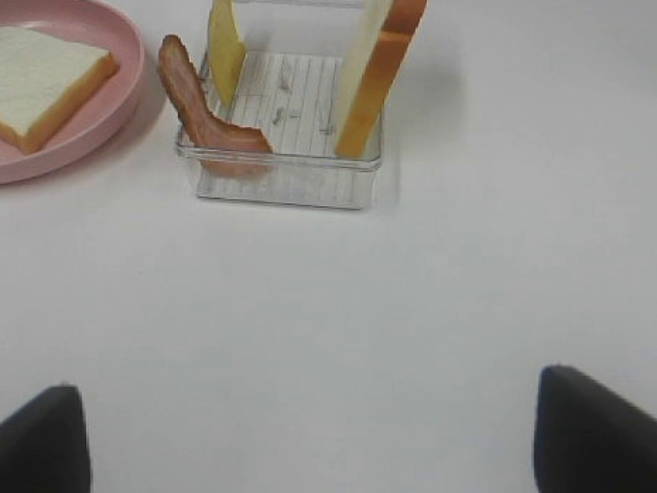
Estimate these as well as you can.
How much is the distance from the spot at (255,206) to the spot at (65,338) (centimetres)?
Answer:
14.9 cm
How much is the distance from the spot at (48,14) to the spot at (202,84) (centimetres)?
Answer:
18.5 cm
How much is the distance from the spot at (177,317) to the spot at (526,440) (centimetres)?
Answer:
20.8 cm
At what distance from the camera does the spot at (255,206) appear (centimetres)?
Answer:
48.0 cm
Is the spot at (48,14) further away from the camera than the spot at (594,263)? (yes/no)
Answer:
yes
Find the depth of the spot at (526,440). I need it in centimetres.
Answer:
37.9 cm
